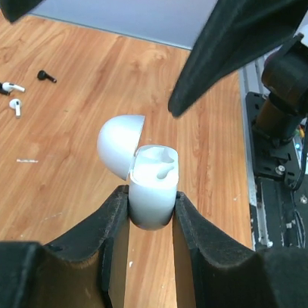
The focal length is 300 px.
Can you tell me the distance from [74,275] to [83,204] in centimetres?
31.4

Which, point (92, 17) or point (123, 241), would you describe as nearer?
point (123, 241)

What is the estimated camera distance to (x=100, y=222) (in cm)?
9.6

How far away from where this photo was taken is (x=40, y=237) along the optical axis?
313 millimetres

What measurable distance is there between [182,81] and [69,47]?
52.3 centimetres

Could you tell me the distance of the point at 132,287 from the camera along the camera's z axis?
29.5 cm

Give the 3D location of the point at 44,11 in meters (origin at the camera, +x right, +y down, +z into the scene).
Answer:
(-0.267, -0.346, 0.716)

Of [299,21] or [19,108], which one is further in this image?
[19,108]

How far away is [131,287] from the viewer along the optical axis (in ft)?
0.967

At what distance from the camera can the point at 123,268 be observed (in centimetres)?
11.7

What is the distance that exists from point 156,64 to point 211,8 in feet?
0.694

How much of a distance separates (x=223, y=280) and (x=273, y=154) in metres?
0.436

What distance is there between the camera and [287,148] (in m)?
0.462

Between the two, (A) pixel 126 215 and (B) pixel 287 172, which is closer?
(A) pixel 126 215

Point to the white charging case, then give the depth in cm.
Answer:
(152,185), 11.5 cm

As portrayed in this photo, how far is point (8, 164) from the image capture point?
368 mm

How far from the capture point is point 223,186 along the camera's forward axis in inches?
15.82

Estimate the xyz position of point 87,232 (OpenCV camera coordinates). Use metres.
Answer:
(-0.020, 0.023, 0.087)
